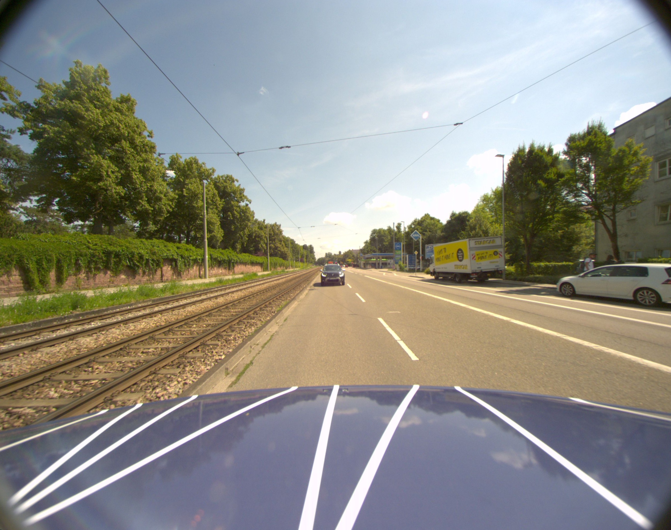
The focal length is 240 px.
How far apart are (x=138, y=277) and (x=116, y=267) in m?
1.83

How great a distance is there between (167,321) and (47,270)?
10.1m

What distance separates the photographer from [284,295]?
42.5 feet

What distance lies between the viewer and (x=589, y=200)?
13.4m

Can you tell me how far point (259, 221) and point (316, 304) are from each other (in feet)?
146

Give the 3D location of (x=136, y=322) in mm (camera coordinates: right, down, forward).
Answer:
(-5860, 1600, 6873)

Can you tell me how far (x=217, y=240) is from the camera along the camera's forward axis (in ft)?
95.5

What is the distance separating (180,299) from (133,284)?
7260 mm

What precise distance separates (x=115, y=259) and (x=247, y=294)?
910 centimetres

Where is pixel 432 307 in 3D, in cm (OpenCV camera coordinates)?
(354, 148, 875)

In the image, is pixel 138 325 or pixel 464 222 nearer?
pixel 138 325

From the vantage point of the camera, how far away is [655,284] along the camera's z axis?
771 centimetres

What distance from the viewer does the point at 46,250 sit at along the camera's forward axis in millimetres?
11672

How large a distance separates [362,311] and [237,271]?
30.5 metres

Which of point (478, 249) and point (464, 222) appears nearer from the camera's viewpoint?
point (478, 249)

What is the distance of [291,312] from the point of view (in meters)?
8.59

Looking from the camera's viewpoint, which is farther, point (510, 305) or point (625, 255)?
point (625, 255)

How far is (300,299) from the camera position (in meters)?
11.9

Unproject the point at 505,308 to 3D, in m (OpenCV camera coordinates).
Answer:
(6.02, 1.45, 8.43)

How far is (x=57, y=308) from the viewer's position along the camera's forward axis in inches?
286

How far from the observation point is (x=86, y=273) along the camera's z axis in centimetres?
1359

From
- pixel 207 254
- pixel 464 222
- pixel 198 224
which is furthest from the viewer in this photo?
pixel 464 222

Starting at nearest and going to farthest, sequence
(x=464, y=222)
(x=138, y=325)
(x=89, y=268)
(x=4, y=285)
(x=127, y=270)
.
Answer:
(x=138, y=325)
(x=4, y=285)
(x=89, y=268)
(x=127, y=270)
(x=464, y=222)
